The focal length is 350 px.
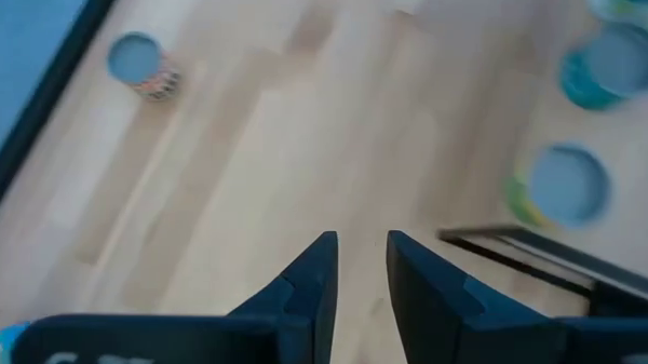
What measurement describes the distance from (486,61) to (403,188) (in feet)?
0.679

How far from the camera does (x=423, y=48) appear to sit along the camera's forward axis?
18.32 inches

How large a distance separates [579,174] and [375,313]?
0.849ft

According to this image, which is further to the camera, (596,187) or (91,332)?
(596,187)

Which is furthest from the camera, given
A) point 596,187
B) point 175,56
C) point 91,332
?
point 175,56

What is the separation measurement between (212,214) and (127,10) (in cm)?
30.9

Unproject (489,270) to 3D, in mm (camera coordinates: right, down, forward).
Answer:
(201, 107, 418)

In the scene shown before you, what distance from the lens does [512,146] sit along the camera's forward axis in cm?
44.2

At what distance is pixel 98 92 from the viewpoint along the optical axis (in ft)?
1.513

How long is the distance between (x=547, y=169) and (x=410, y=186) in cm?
18.5

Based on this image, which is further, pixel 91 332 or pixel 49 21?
pixel 49 21

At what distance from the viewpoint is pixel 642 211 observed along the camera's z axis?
0.921ft

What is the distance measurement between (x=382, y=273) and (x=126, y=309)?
31.1 cm

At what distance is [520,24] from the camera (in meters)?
0.469

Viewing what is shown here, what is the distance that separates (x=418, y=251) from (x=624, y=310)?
0.449m

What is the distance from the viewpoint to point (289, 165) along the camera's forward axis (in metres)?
0.442

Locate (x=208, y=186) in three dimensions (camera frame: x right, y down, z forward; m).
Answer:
(-0.144, 0.006, 0.440)

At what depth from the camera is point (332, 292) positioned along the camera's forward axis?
7.7 centimetres

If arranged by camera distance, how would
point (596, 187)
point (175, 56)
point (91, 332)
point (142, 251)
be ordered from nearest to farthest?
1. point (91, 332)
2. point (596, 187)
3. point (142, 251)
4. point (175, 56)

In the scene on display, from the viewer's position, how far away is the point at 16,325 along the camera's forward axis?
1.320 feet

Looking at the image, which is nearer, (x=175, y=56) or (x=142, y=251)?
(x=142, y=251)

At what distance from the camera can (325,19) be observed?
47.4 cm

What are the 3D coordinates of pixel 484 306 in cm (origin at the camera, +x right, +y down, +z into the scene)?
(2.8, 2.2, 6.1)
